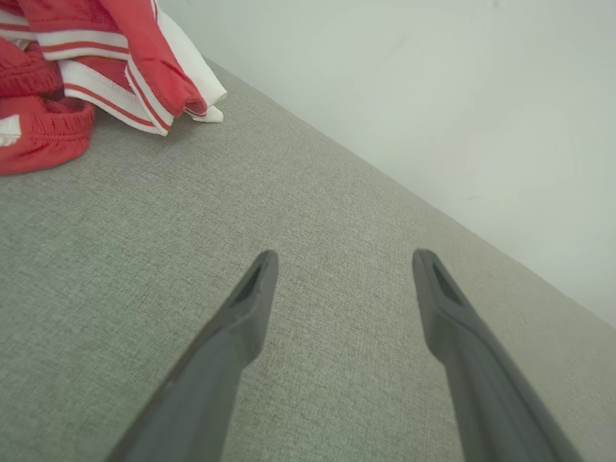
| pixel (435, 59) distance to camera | 0.52 m |
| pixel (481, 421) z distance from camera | 0.06 m |
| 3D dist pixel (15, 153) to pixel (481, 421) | 0.25 m |
